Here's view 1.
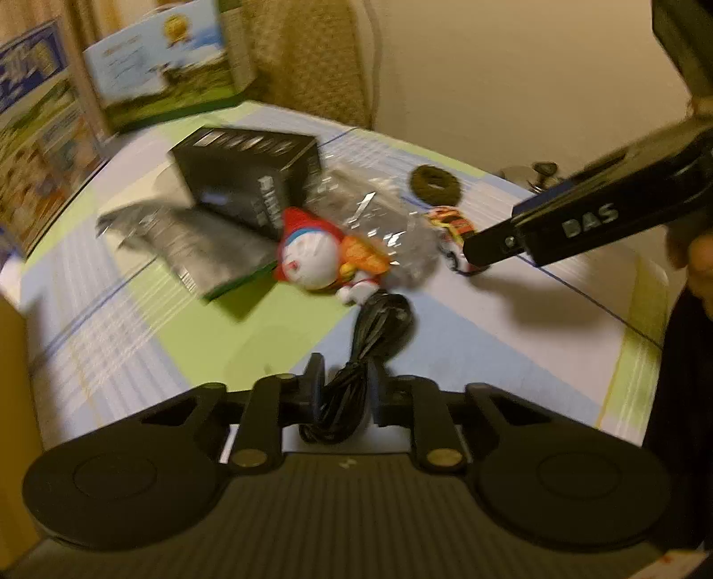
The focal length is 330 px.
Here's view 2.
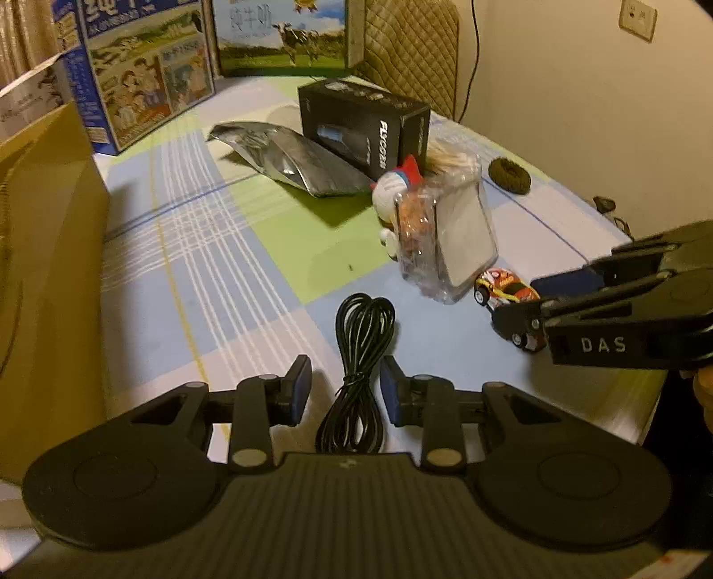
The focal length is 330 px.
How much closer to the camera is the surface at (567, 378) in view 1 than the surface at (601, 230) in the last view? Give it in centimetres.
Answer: 9.8 cm
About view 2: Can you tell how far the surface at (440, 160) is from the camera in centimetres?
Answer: approx. 29.9 cm
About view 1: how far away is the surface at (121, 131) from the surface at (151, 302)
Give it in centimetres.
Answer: approx. 47.9 cm
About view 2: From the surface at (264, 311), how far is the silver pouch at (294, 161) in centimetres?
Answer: approx. 11.7 cm
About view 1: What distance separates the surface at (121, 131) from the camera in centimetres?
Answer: approx. 47.7 cm
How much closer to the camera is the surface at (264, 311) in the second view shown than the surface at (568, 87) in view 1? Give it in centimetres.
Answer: 29.1 cm
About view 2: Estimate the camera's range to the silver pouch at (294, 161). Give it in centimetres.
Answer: approx. 24.2 cm
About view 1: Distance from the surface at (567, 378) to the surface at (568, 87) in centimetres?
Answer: approx. 67.0 cm
